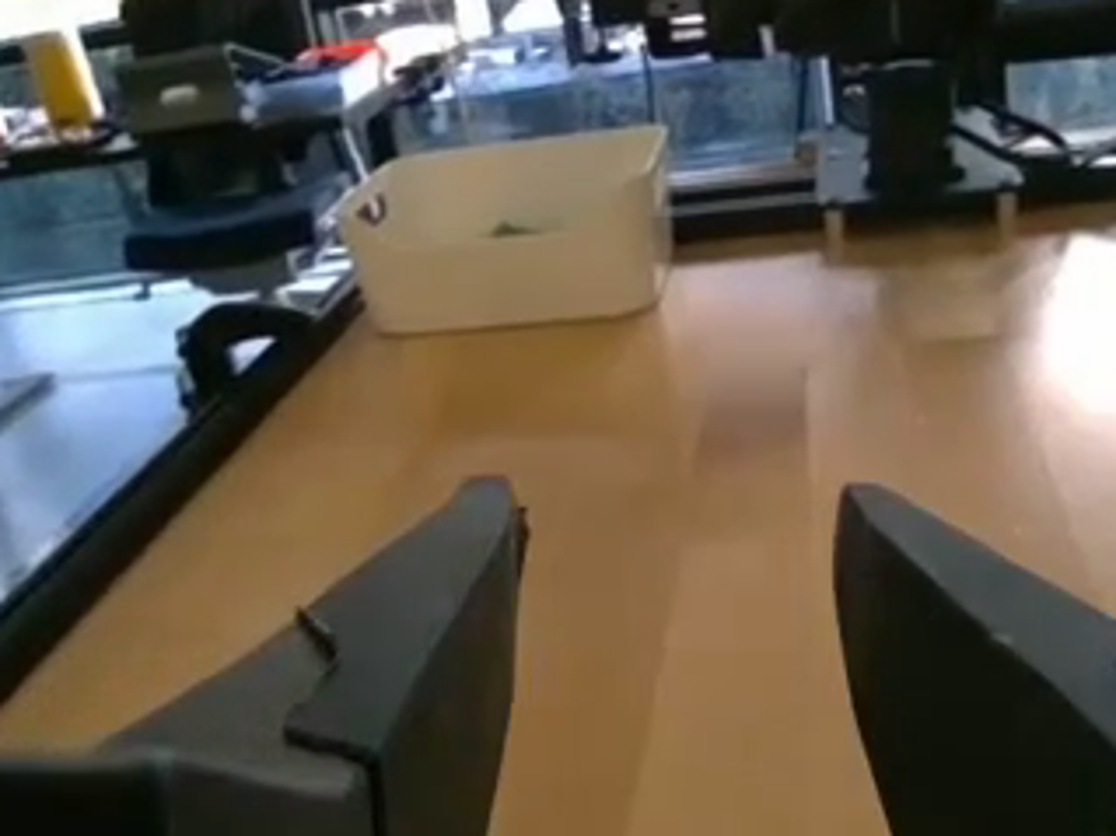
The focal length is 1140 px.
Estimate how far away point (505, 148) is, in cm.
78.3
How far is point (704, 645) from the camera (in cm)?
37.8
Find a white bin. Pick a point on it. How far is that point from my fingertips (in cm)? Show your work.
Where the fingertips would meet: at (682, 536), depth ≈ 11.0 cm
White bin: at (523, 271), depth ≈ 67.5 cm
Forward = object depth - fingertip depth = 67.5 - 11.0 = 56.5 cm
Right of the fingertips ≈ -4.3 cm
Down from the fingertips ≈ -5.9 cm
Straight-line distance = √(forward² + right² + down²) = √(56.5² + (-4.3)² + (-5.9)²) = 57.0 cm
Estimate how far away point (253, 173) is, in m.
2.518
